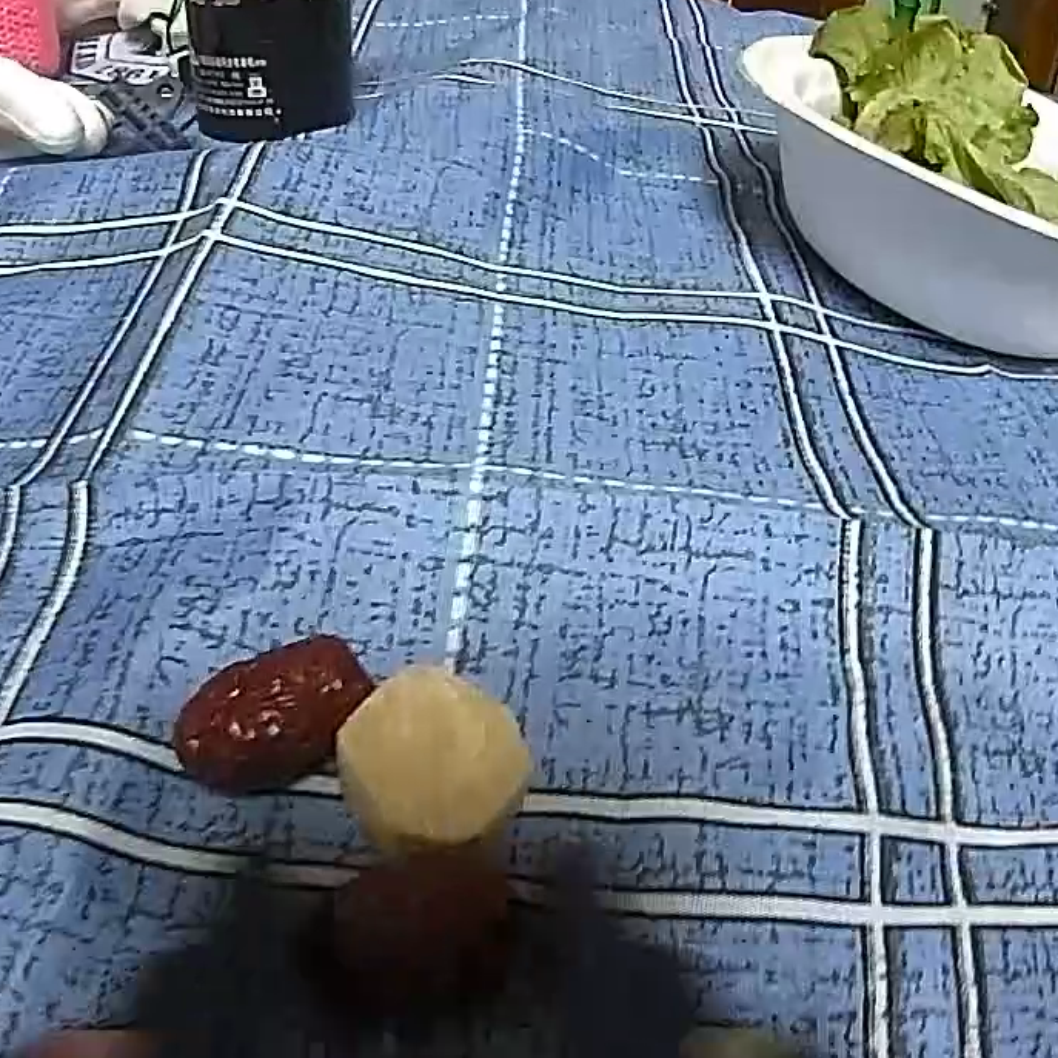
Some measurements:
Input: Can you tell me if the black cup is right or left of the pale sugarcane chunk in this shot?
Output: left
Input: Is the 0.8 centimeters finger gap wide enough to fit the red date? (Y/N)
Output: N.
Input: is the black cup closer to the camera than the pale sugarcane chunk or farther? one word please
Output: farther
Input: In this wrist-camera image, is the black cup closer to the camera than the red date or farther from it?
Output: farther
